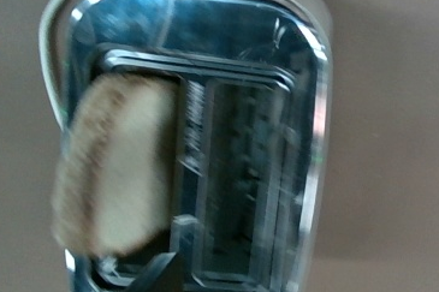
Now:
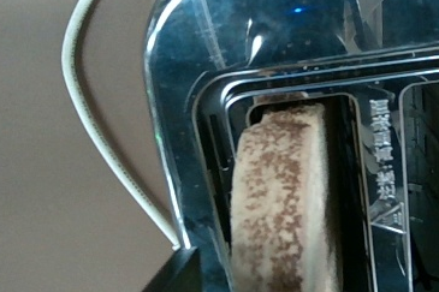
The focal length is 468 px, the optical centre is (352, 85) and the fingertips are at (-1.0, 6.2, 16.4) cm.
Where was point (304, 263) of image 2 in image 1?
[108, 149]
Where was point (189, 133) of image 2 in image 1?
[85, 73]
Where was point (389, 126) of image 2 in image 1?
[202, 103]
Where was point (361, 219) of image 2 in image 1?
[175, 156]
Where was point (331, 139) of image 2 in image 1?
[174, 104]
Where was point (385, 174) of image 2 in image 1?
[193, 132]
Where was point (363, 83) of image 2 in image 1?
[191, 73]
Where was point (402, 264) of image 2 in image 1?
[196, 196]
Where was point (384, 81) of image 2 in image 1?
[203, 75]
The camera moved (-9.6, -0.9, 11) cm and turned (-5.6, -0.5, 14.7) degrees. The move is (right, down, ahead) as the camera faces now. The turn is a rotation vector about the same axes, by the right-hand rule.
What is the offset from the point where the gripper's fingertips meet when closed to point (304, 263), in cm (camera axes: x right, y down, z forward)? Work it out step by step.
Match in image 1: (108, 149)
Lens distortion: small
Corrected for the turn = (108, 149) rotated by (5.6, 0.5, -14.7) degrees = (135, 161)
Shift in x = 135 - 304 = -169 px
Pixels from centre = 135 - 352 = -217 px
Depth = (focal length × move right - pixels from centre × move ahead) / shift = (468 × (-9.6) - (-217) × 11) / (-169) = (-4492.8 - (-2387)) / (-169) = -2105.8 / (-169) = 12.5 cm
Right of the camera = (x - centre x) × depth / focal length = (304 - 352) × 12.5 / 468 = -1.3 cm
Down from the camera = (y - centre y) × depth / focal length = (263 - 85) × 12.5 / 468 = 4.8 cm
Offset = (right, down, depth) - fingertips = (-1.3, 4.8, 12.5) - (-1.0, 6.2, 16.4) = (-0.3, -1.4, -3.9) cm
Between the fingers? no
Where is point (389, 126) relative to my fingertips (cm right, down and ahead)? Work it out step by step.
Match in image 1: (202, 103)
Lens distortion: small
Corrected for the turn = (202, 103) rotated by (5.6, 0.5, -14.7) degrees = (210, 95)
Shift in x = 210 - 389 = -179 px
Pixels from centre = 210 - 352 = -142 px
Depth = (focal length × move right - pixels from centre × move ahead) / shift = (468 × (-9.6) - (-142) × 11) / (-179) = (-4492.8 - (-1562)) / (-179) = -2930.8 / (-179) = 16.4 cm
Right of the camera = (x - centre x) × depth / focal length = (389 - 352) × 16.4 / 468 = 1.3 cm
Down from the camera = (y - centre y) × depth / focal length = (126 - 85) × 16.4 / 468 = 1.4 cm
Offset = (right, down, depth) - fingertips = (1.3, 1.4, 16.4) - (-1.0, 6.2, 16.4) = (2.3, -4.8, 0.0) cm
Between the fingers? no
